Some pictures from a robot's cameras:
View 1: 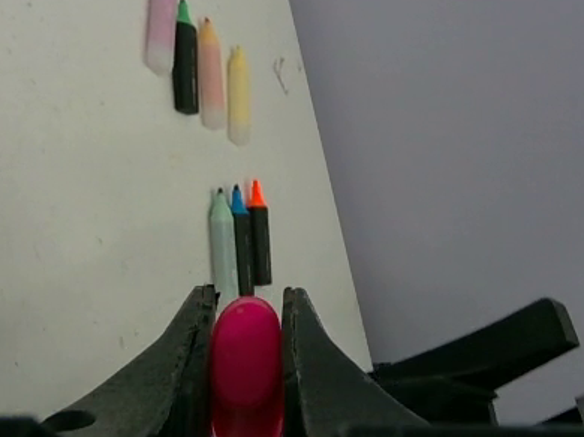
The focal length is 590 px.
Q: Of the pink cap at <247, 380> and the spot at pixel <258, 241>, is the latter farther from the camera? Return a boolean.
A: True
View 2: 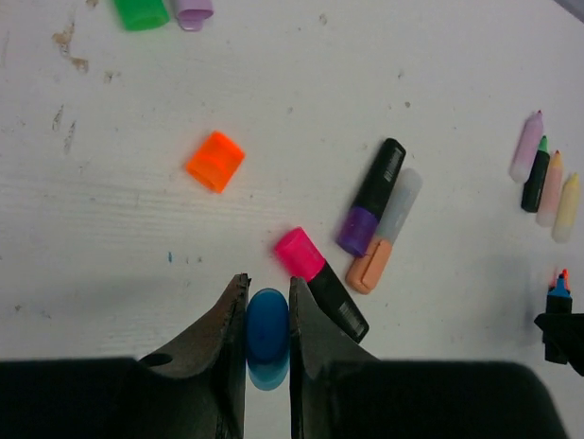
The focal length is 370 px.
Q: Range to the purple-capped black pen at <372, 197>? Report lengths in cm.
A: Roughly 29 centimeters
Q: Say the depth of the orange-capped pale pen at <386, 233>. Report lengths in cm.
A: Roughly 30 centimeters
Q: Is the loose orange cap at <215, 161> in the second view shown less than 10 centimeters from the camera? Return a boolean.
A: False
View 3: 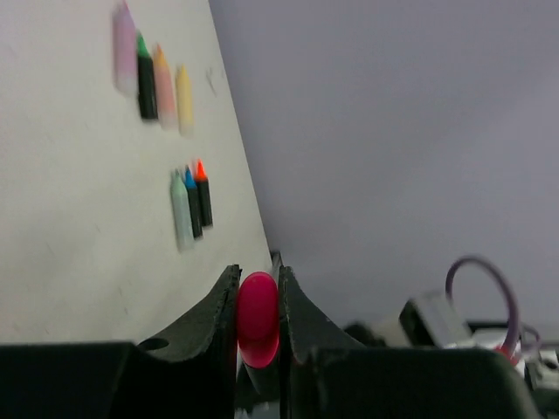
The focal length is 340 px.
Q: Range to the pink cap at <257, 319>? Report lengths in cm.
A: Roughly 11 centimeters
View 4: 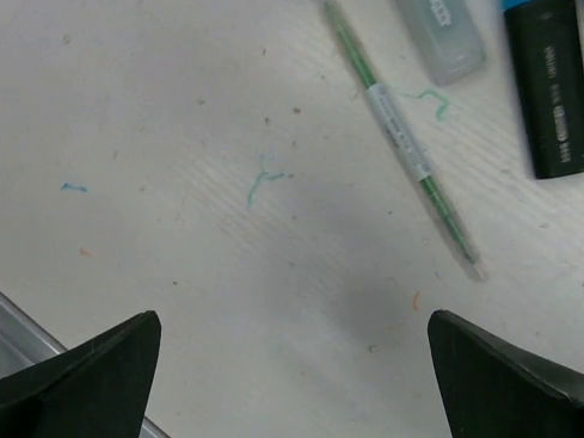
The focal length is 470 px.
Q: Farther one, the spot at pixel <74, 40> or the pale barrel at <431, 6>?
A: The spot at pixel <74, 40>
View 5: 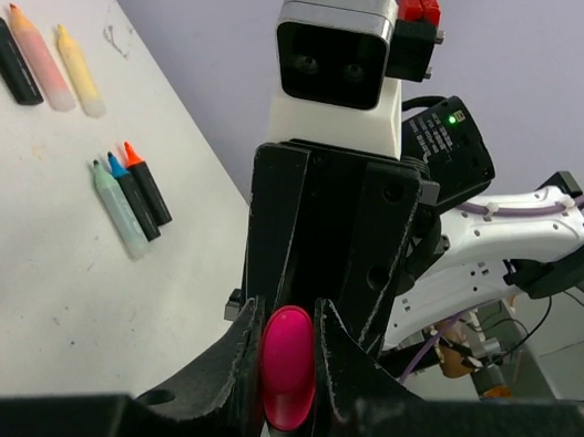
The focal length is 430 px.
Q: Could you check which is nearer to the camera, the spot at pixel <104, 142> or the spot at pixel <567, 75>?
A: The spot at pixel <104, 142>
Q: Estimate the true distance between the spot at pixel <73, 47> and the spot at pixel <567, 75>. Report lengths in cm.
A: Roughly 72 centimeters
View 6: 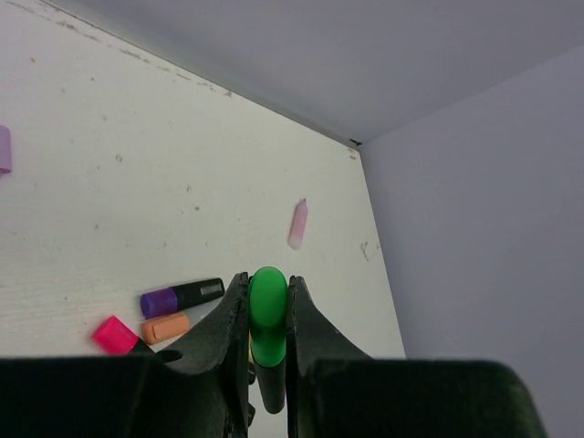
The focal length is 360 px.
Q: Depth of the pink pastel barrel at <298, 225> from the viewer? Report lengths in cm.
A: Roughly 60 centimeters
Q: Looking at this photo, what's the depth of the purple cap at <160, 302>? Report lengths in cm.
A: Roughly 36 centimeters
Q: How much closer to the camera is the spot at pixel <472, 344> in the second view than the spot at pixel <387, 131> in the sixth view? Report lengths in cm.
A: 53 centimeters
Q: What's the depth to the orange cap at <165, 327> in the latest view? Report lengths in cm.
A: Roughly 35 centimeters
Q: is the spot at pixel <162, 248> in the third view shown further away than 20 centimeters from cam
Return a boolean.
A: True
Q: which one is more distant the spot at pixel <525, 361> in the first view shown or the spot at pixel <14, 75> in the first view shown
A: The spot at pixel <14, 75> in the first view shown
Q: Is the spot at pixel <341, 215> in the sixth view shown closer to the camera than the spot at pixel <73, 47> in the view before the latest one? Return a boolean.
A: False
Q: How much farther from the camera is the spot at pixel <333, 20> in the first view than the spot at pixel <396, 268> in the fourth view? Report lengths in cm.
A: 56 centimeters
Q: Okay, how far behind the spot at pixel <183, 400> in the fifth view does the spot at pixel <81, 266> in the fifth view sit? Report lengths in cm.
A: Roughly 30 centimeters
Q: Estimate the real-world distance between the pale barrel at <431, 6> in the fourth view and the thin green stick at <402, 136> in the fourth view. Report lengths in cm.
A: Roughly 5 centimeters
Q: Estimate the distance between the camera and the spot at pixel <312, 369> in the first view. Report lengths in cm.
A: Roughly 9 centimeters
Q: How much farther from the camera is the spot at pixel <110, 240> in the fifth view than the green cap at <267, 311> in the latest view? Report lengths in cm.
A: 29 centimeters
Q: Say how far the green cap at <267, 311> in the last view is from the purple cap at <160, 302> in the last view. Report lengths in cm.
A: Roughly 27 centimeters
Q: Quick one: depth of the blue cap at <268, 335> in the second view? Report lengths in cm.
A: Roughly 12 centimeters
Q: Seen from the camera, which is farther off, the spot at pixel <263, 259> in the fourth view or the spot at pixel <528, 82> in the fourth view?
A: The spot at pixel <263, 259> in the fourth view
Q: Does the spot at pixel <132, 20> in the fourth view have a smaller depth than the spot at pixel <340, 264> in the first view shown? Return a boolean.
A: True
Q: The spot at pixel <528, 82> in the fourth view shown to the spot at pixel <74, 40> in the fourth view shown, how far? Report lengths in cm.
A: Roughly 23 centimeters
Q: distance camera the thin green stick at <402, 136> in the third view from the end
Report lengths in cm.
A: Roughly 22 centimeters
